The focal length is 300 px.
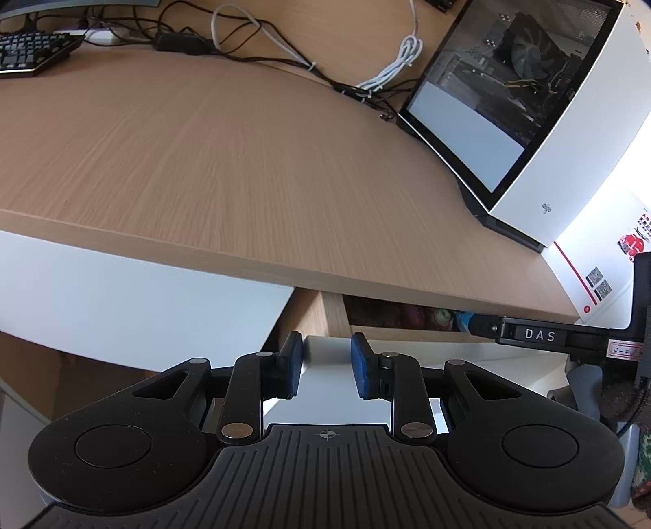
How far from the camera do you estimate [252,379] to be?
0.083 m

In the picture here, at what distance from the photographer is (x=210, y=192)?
0.603 feet

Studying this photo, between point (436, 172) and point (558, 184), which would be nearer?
point (558, 184)

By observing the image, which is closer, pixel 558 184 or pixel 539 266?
pixel 558 184

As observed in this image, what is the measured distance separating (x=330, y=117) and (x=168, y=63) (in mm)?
269

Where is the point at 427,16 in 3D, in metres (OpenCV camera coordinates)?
(0.199, -0.534, 0.462)

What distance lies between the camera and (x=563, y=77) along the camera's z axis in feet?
0.775

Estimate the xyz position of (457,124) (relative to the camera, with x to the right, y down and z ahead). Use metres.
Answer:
(0.202, -0.233, 0.430)

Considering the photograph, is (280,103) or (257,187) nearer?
(257,187)

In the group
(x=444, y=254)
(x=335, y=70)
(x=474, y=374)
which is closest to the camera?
(x=474, y=374)

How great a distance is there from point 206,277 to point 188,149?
0.372ft

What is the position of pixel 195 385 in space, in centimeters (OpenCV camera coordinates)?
(-3.9, 3.3, 7.5)

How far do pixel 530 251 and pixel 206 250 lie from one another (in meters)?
0.475

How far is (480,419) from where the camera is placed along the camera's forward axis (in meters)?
0.060

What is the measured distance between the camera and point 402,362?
96 millimetres

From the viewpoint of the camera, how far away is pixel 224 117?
0.267 m

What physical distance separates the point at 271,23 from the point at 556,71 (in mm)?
512

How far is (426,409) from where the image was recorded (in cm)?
6.7

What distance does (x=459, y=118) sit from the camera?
0.429 meters

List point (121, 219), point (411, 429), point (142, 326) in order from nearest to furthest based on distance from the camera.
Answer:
point (411, 429)
point (121, 219)
point (142, 326)

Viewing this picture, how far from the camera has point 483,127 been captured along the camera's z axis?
1.229 feet

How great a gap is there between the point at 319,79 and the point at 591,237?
60.8cm

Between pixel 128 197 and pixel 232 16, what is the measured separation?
0.530m
